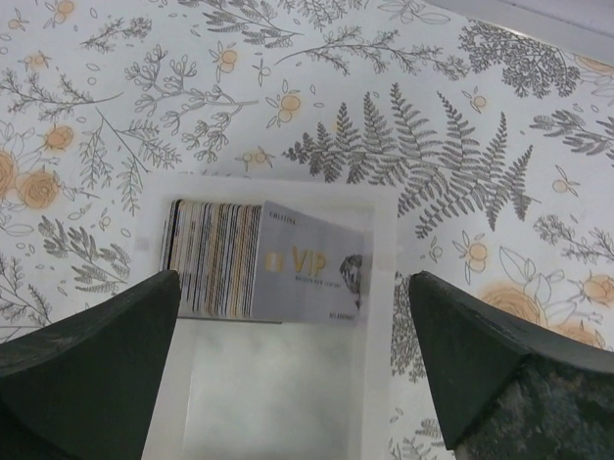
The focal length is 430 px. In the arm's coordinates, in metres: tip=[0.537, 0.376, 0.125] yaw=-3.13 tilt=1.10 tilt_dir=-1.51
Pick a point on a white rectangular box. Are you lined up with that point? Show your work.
White rectangular box: pixel (268, 401)
Spot straight below the gripper: (306, 294)
Error right in the image: about -0.028 m
Error up in the image: about -0.060 m
Image right, in the arm's axes = (cos(yaw), sin(yaw)) = (cos(-3.13), sin(-3.13)) = (-1.000, -0.012)
Image up, in the arm's axes = (-sin(yaw), cos(yaw)) = (0.012, -1.000)
Move = error right * image right + error up * image up = -0.028 * (-1.000, -0.012) + (-0.060) * (0.012, -1.000) = (0.027, 0.060) m
Goal = tip + move = (0.537, 0.376) + (0.027, 0.060) = (0.564, 0.436) m
Length of the move = sqrt(0.027^2 + 0.060^2) = 0.066 m
Lined up (within 0.02 m)? 0.066 >= 0.02, so no
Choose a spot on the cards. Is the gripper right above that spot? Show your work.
Cards: pixel (214, 259)
Spot straight below the gripper: (306, 294)
Error right in the image: about -0.042 m
Error up in the image: about 0.014 m
Image right, in the arm's axes = (cos(yaw), sin(yaw)) = (cos(-3.13), sin(-3.13)) = (-1.000, -0.012)
Image up, in the arm's axes = (-sin(yaw), cos(yaw)) = (0.012, -1.000)
Move = error right * image right + error up * image up = -0.042 * (-1.000, -0.012) + 0.014 * (0.012, -1.000) = (0.042, -0.013) m
Goal = tip + move = (0.537, 0.376) + (0.042, -0.013) = (0.579, 0.363) m
Length of the move = sqrt(0.042^2 + (-0.013)^2) = 0.044 m
Lined up (within 0.02 m)? 0.044 >= 0.02, so no
